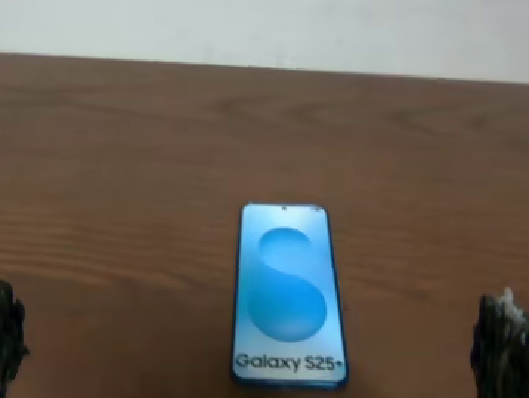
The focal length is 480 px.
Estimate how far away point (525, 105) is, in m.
0.587
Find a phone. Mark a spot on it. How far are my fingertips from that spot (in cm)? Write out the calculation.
Where the fingertips would meet: at (247, 326), depth ≈ 9.5 cm
Phone: at (288, 346), depth ≈ 31.5 cm
Forward = object depth − fingertip depth = 31.5 − 9.5 = 22.0 cm
Right of the fingertips ≈ 2.5 cm
Down from the fingertips ≈ 9.2 cm
Straight-line distance = √(forward² + right² + down²) = √(22.0² + 2.5² + 9.2²) = 24.0 cm
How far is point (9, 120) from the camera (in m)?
0.512
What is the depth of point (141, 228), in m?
0.401
